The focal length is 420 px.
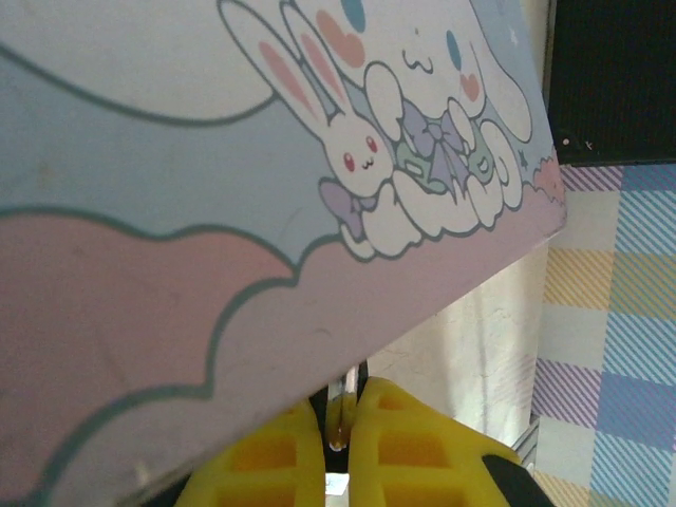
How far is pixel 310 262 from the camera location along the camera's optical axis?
0.211ft

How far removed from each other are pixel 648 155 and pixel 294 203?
1.654 feet

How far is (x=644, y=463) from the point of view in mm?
565

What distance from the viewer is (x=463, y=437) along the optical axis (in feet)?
0.222

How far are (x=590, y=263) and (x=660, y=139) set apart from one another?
9.31 inches

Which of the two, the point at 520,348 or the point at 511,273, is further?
the point at 520,348

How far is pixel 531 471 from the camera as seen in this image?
2.086 ft

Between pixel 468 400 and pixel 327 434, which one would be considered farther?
pixel 468 400

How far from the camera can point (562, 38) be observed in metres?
0.470

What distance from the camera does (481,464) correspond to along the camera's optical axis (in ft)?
0.197

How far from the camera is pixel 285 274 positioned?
61 millimetres

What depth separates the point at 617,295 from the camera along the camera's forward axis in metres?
0.588

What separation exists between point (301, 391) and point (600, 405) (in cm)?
69.4

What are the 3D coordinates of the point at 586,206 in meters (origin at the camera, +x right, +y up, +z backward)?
(0.382, 0.073, -0.616)

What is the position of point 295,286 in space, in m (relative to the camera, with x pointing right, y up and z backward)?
(-0.005, -0.005, -0.062)

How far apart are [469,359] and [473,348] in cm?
1.2

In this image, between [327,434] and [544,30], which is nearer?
[327,434]

